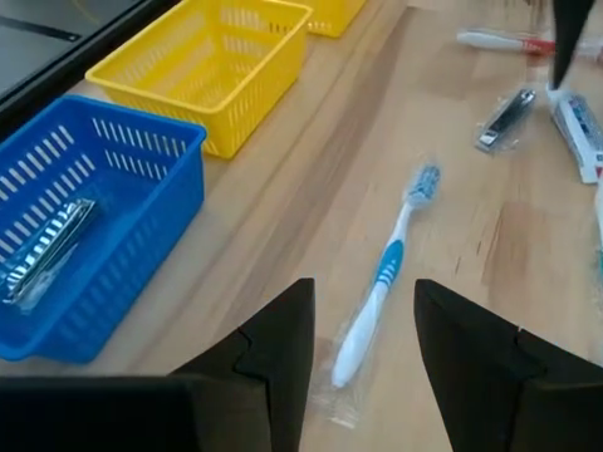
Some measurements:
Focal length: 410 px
the white-and-blue toothbrush @ column 383, row 283 depth (from camera): 23.1 cm.
camera range to the spot at pixel column 400, row 347: 21.9 cm.
depth at the spot at pixel column 366, row 265: 25.1 cm.
the spot at pixel column 372, row 137 camera distance: 32.1 cm.
